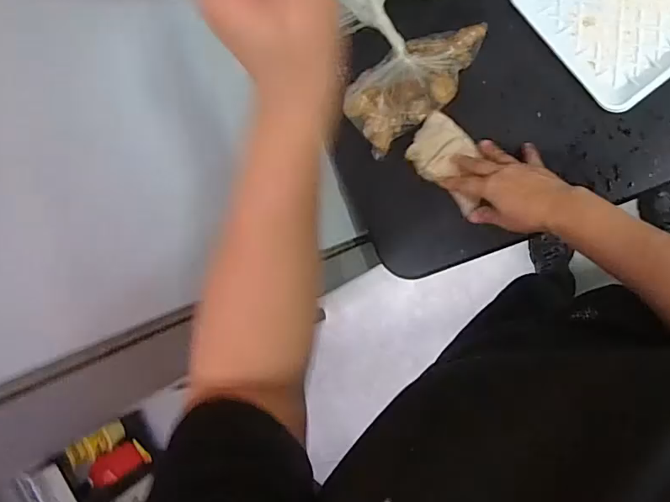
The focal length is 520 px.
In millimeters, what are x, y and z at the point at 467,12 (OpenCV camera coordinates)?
(148, -286, 558)

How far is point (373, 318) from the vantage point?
1.559 meters

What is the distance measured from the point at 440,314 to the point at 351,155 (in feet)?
2.958

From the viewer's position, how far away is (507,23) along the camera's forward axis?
1.786 feet

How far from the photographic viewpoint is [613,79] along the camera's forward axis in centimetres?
50.4

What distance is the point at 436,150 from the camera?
594 mm

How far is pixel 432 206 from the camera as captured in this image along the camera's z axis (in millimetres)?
621

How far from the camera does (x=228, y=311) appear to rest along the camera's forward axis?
31.6cm

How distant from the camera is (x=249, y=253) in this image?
0.993ft

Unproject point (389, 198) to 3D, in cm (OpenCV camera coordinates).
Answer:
(6.9, -6.7, 65.5)

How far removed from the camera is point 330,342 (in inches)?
63.32

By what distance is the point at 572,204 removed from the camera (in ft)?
1.383

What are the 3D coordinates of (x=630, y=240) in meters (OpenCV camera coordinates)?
(0.239, -0.006, 0.372)
